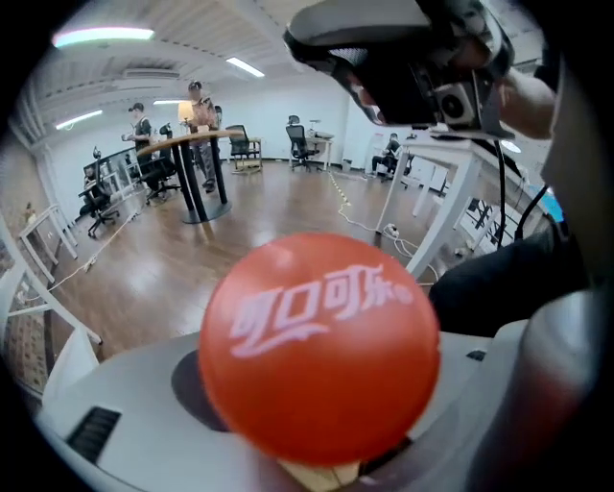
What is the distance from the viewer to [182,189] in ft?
3.953

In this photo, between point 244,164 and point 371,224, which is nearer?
point 371,224

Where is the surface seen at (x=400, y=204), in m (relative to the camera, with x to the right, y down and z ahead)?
(1.517, -0.637, 2.068)

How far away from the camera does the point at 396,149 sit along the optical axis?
2.556 metres

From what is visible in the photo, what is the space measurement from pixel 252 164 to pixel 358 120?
110.73 inches

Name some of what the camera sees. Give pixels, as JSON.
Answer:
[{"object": "bottle", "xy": [321, 346]}]

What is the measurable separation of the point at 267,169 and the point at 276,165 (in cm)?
52.9

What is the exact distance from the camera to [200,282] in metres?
0.689

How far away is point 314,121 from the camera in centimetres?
302.5

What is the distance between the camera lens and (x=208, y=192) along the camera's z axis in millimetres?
1790

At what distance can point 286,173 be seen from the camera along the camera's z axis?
2.809 m

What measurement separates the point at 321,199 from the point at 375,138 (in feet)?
9.224

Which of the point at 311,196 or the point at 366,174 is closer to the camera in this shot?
the point at 311,196

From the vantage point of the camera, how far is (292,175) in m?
2.731

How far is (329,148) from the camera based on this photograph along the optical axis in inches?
125.20

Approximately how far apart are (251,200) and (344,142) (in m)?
3.070

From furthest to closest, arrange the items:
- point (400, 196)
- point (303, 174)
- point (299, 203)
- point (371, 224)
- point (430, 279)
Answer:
1. point (303, 174)
2. point (400, 196)
3. point (299, 203)
4. point (371, 224)
5. point (430, 279)

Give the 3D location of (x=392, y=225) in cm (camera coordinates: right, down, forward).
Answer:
(91.8, -19.5, 140.9)
